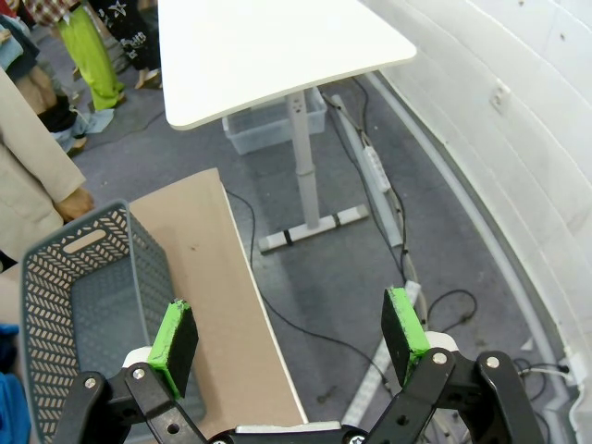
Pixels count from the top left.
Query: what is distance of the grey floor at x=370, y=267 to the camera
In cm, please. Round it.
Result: The grey floor at x=370, y=267 has a depth from the camera of 137 cm.
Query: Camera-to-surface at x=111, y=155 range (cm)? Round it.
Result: Looking through the camera, the surface at x=111, y=155 is about 190 cm away.
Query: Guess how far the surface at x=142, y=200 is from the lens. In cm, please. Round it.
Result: By my estimate, the surface at x=142, y=200 is 58 cm from the camera.
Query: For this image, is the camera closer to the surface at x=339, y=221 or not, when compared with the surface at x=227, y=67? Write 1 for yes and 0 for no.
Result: 0
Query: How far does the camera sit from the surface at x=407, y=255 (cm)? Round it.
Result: Measured from the camera, the surface at x=407, y=255 is 137 cm away.
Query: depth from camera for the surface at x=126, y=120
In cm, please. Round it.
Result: From where the picture was taken, the surface at x=126, y=120 is about 202 cm away.
